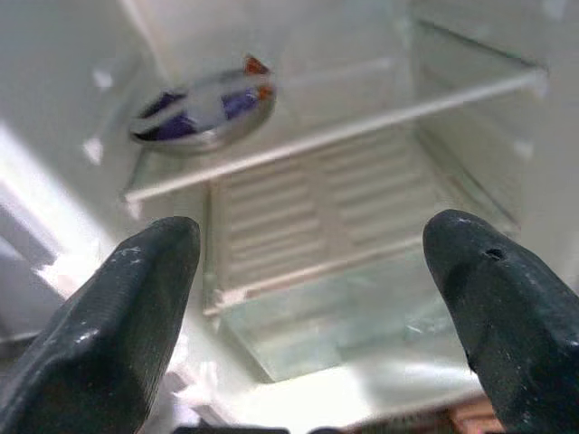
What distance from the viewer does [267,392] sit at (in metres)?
0.567

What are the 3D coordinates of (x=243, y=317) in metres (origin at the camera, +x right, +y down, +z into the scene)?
(-0.059, 0.125, 0.456)

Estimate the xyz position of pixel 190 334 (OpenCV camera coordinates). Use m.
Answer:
(-0.103, 0.120, 0.377)

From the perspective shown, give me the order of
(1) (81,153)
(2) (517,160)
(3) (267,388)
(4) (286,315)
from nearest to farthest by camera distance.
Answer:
(1) (81,153)
(2) (517,160)
(4) (286,315)
(3) (267,388)

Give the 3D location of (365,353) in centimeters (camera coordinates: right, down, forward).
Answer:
(11.5, 21.5, 57.9)

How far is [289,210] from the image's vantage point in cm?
50.7

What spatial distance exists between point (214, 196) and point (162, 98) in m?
0.180

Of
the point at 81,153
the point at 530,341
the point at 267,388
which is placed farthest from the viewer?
the point at 267,388

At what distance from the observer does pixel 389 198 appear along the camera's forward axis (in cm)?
48.2

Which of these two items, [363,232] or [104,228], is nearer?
[104,228]

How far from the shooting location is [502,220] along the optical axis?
1.433ft

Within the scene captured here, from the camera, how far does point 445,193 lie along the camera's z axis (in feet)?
1.524

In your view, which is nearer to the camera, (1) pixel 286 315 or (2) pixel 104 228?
(2) pixel 104 228

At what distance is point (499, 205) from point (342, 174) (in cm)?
20.6

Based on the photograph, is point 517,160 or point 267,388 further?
point 267,388

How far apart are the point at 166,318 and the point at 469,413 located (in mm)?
609

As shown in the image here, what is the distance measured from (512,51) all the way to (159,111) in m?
0.348

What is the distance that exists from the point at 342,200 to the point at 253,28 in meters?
0.249

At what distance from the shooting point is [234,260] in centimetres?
46.5

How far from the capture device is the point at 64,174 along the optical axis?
0.245 meters

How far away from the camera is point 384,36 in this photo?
19.62 inches

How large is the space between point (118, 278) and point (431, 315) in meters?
0.556

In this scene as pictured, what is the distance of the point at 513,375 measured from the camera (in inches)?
2.61
